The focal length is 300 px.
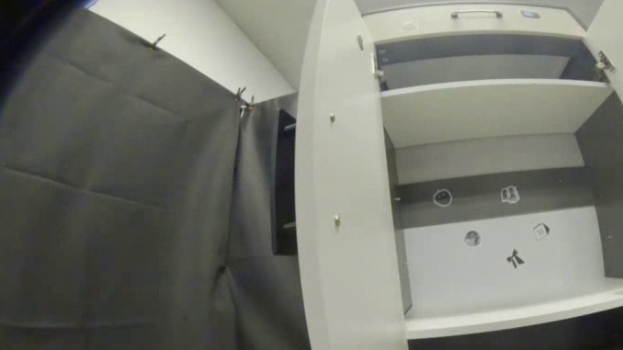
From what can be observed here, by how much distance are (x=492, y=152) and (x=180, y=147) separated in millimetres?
1006

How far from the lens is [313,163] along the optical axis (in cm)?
20.4

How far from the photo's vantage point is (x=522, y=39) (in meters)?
0.464

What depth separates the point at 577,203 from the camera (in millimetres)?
498

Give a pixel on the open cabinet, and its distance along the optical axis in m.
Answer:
(520,317), 0.270 m

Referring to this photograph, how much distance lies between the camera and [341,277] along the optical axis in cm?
20.1

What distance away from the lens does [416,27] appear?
54.5 centimetres

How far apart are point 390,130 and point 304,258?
1.765 feet

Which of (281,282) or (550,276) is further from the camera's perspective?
(281,282)

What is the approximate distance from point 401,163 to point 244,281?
54.6 cm

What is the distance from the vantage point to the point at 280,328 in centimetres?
66.5

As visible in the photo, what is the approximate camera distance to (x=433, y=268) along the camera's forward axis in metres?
0.600

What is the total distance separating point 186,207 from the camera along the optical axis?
0.888m

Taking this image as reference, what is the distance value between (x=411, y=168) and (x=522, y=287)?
1.421 feet

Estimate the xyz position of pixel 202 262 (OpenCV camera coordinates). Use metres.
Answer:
(-0.344, 0.267, 0.815)

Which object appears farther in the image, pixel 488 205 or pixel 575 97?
pixel 488 205

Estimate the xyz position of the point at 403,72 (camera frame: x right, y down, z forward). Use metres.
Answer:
(0.202, -0.297, 0.667)

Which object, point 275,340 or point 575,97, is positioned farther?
point 275,340
